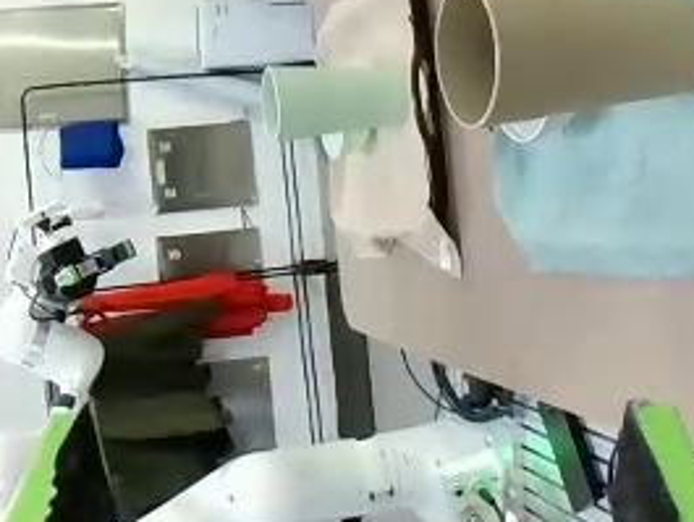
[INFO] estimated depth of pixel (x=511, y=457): 1263 mm.
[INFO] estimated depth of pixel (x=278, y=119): 1039 mm.
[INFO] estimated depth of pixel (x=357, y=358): 4648 mm.
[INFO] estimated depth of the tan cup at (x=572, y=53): 511 mm.
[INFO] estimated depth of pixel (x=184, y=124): 4653 mm.
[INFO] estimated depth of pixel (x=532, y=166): 788 mm.
